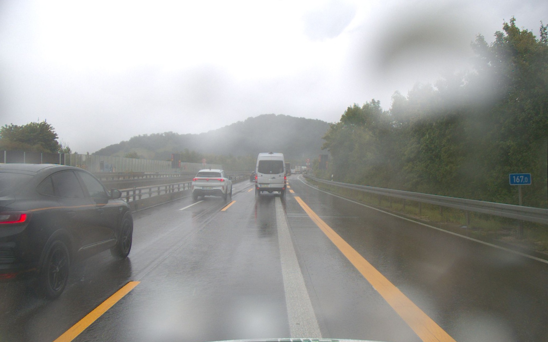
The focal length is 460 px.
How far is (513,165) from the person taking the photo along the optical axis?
17093mm

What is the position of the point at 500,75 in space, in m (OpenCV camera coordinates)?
(9.14, -3.63, 18.96)

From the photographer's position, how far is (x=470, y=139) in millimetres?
20325

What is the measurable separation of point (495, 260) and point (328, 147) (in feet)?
173

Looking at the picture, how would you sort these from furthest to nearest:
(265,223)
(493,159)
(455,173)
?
(265,223)
(455,173)
(493,159)

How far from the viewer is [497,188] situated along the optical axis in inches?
716

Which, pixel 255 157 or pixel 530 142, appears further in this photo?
pixel 255 157

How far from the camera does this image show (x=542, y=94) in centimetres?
1586

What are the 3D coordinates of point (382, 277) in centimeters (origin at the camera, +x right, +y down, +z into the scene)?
(153, 153, 678)

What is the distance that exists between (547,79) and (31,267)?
16.0 m

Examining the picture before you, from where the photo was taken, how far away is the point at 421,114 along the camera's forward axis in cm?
2671

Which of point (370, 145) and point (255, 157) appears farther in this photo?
point (370, 145)

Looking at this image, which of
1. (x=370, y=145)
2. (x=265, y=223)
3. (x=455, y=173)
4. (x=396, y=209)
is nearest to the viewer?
(x=396, y=209)

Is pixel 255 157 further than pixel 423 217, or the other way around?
pixel 255 157

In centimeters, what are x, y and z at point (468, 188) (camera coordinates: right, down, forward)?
(900, 92, 2181)

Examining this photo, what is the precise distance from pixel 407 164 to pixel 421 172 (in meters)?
2.73

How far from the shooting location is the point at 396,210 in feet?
63.4

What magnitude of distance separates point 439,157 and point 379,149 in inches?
573

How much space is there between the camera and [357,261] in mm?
8027

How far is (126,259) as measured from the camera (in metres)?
7.85

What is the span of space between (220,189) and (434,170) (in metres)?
11.5

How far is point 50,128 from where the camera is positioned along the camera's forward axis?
253 ft

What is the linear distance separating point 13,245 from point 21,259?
233 millimetres
